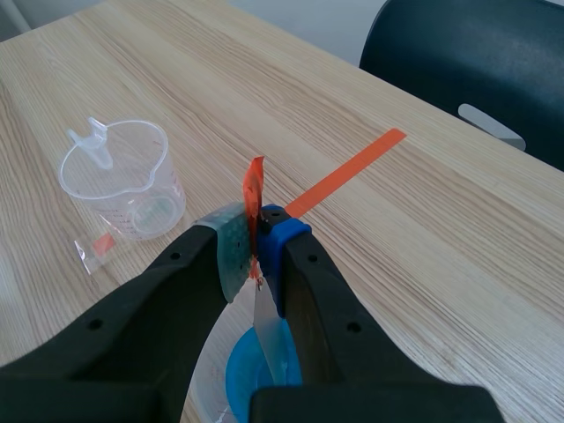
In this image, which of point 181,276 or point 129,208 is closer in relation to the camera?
point 181,276

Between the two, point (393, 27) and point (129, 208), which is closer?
point (129, 208)

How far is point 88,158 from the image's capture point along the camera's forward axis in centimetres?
31.4

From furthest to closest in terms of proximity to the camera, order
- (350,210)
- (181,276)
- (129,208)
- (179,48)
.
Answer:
(179,48)
(350,210)
(129,208)
(181,276)

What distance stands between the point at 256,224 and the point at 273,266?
22mm

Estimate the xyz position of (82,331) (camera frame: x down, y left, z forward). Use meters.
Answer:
(0.022, 0.037, 0.062)

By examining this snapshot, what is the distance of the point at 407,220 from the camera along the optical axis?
0.325m

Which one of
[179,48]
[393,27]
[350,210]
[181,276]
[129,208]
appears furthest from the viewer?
[179,48]

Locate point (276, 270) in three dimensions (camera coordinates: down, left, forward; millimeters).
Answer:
(18, 3, 103)

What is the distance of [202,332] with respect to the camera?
0.097 m

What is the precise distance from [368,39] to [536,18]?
211 millimetres

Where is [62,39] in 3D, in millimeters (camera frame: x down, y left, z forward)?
(-307, 406, 612)

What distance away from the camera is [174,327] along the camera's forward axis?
82mm

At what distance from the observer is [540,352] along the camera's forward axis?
0.819 feet

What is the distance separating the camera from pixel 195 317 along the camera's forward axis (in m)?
0.092

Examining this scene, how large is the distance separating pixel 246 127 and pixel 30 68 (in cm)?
42.0

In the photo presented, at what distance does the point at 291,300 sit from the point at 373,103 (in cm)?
38.1

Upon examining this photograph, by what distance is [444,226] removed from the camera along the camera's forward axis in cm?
31.7

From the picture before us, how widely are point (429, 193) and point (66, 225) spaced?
0.376 m

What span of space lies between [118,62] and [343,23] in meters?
0.570

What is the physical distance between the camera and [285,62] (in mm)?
499

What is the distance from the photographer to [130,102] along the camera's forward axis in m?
0.478

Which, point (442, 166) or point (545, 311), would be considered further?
point (442, 166)
